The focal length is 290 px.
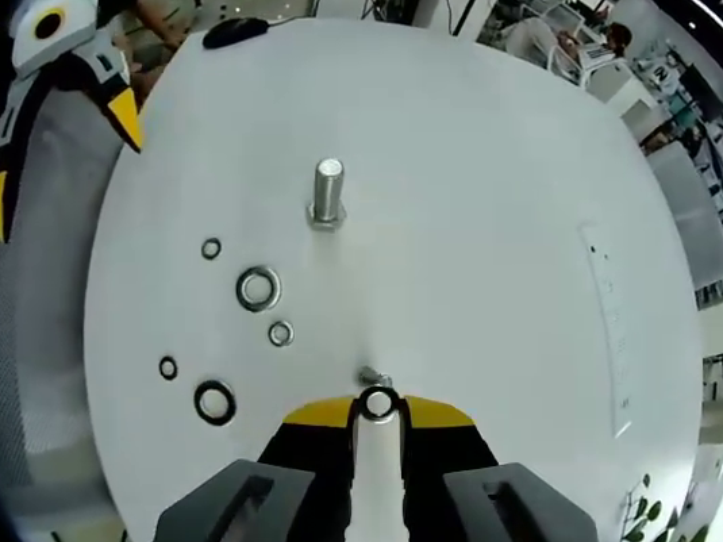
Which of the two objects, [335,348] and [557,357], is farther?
[557,357]

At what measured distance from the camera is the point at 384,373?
0.201 meters

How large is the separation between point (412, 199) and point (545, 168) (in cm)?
21.9

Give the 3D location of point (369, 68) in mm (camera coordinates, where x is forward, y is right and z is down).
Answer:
(314, 9, -271)

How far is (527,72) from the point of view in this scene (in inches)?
16.29

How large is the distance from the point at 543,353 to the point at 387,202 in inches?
8.15

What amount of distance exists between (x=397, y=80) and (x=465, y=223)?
0.219 m

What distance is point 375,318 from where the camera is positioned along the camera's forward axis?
21.3 cm

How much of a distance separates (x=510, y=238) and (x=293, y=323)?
21.7 centimetres

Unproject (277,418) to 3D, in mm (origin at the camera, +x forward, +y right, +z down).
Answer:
(179, -60, 105)

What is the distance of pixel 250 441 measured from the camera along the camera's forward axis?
0.170 metres

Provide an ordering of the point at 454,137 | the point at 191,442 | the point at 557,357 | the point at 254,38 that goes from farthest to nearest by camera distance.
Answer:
the point at 254,38 → the point at 454,137 → the point at 557,357 → the point at 191,442

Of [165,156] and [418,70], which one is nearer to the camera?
[165,156]

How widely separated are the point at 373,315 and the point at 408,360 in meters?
0.043

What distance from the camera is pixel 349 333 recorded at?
0.679 ft

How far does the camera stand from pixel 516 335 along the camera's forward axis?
22.7 cm

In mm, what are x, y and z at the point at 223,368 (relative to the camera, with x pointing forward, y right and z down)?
(184, -101, 71)

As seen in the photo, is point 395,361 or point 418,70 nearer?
point 395,361

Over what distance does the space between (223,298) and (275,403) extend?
8.7 cm

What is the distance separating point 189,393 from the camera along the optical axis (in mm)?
173

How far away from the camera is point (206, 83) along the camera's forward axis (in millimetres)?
270

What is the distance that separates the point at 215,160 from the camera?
23.5cm

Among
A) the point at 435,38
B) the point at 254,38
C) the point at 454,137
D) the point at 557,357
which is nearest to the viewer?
the point at 557,357
